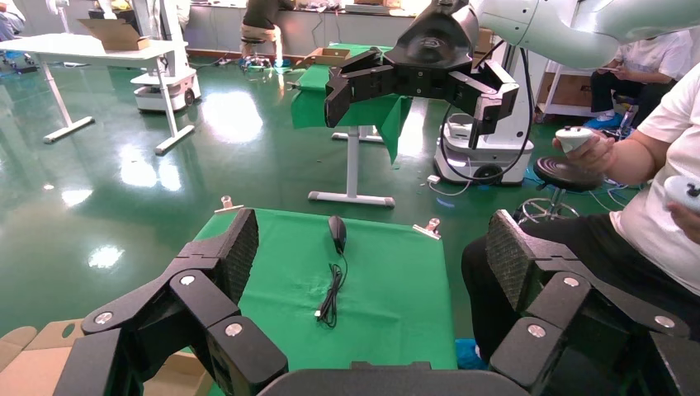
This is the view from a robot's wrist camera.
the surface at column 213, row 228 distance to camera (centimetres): 88
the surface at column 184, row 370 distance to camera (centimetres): 57
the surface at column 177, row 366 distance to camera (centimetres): 57
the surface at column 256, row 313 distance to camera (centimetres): 66
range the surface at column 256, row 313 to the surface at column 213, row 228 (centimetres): 30
